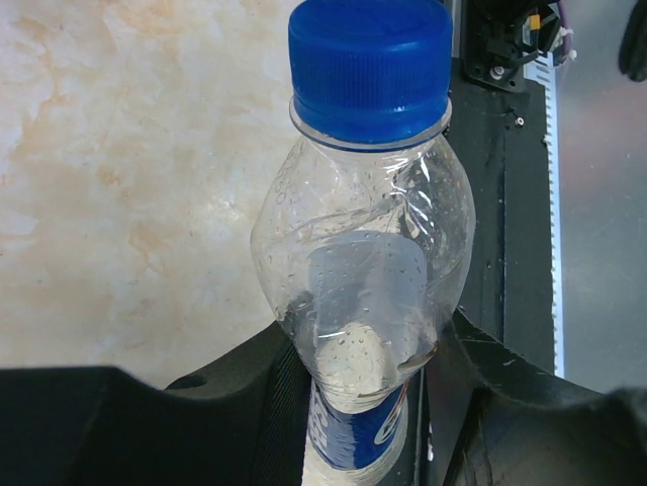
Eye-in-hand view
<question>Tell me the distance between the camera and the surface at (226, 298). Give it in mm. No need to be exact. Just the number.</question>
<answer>303</answer>
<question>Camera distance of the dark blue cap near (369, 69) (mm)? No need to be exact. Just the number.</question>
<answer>69</answer>
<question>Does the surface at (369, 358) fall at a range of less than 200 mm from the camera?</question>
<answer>Yes</answer>
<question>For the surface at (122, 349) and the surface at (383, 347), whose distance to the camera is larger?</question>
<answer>surface at (122, 349)</answer>
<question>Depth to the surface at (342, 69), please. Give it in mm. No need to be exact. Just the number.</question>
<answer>70</answer>
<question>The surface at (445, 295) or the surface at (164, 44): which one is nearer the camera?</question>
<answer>surface at (445, 295)</answer>
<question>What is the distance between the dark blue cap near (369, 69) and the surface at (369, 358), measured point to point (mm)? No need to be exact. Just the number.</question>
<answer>67</answer>
